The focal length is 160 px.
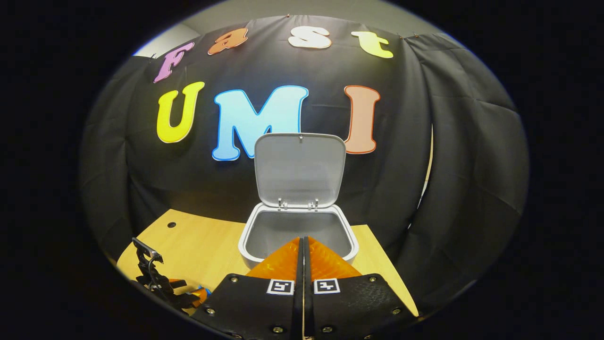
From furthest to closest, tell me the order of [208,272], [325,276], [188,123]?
1. [188,123]
2. [208,272]
3. [325,276]

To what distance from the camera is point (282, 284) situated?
60 millimetres

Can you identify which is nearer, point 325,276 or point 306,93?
point 325,276

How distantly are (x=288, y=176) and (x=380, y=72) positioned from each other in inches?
23.89

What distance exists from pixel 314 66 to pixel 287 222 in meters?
0.594

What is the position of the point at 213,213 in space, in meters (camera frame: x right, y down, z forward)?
(-0.408, 0.204, 0.588)

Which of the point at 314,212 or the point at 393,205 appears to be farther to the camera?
the point at 393,205

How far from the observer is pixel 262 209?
0.352 meters

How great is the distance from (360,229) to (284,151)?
0.529 metres

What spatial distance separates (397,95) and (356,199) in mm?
536

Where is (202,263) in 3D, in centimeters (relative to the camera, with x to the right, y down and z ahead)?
(-34.8, 35.0, 34.3)

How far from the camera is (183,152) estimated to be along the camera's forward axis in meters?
0.485

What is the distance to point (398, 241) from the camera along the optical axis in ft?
1.786

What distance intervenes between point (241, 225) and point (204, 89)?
2.217 feet

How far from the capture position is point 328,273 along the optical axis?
0.078 meters

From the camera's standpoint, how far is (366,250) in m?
0.468

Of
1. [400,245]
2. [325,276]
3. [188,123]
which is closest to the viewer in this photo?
[325,276]

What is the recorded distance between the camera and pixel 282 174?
0.333 metres

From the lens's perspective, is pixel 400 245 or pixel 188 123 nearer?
pixel 188 123

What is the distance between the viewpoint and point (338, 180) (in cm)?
34.1

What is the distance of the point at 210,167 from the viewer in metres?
0.512

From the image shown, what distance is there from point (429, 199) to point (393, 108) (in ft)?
1.396

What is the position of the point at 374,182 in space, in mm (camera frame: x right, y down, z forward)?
(297, 37, 568)
